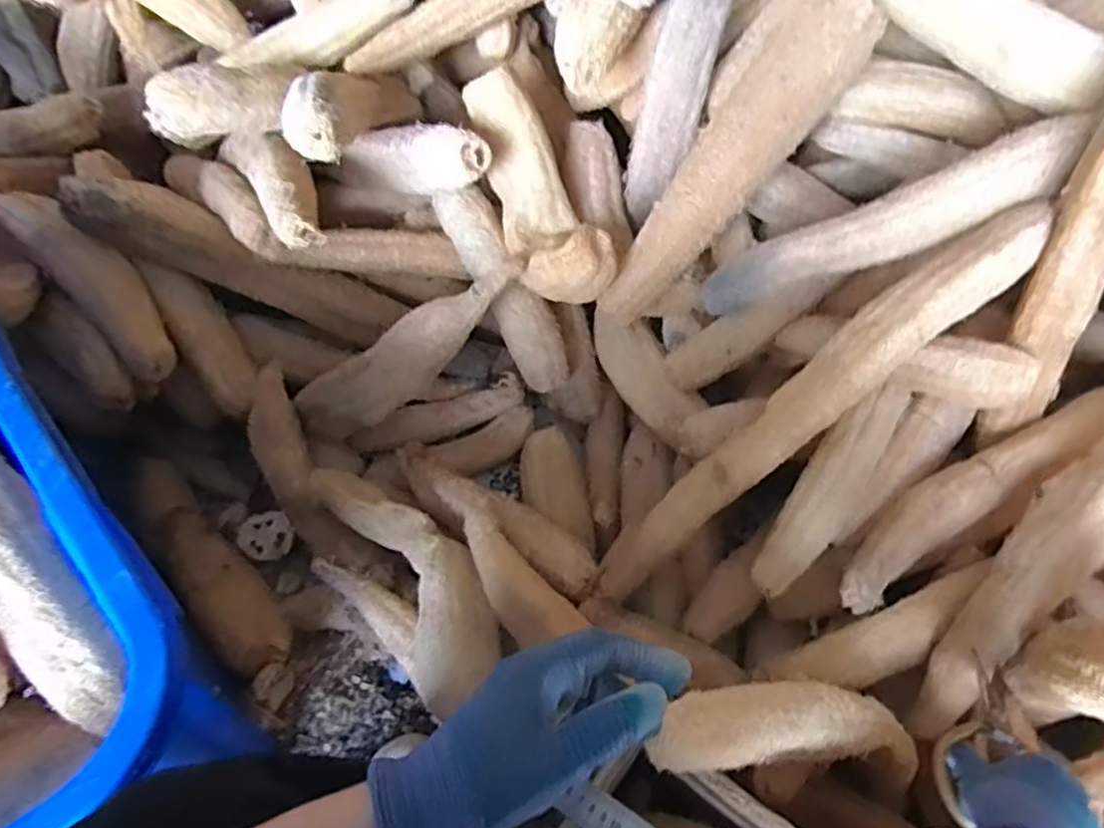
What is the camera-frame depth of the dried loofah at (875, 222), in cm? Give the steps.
Opposite edges: (702, 306), (1089, 135)
Real span across the line of sight ≈ 44.6 cm
Apparent span = √((1089 − 702)² + (306 − 135)²) = 423 px
Focal length ≈ 680 px
Distance from the camera = focal length × real span / apparent span = 680 × 44.6 / 423 = 71.7 cm
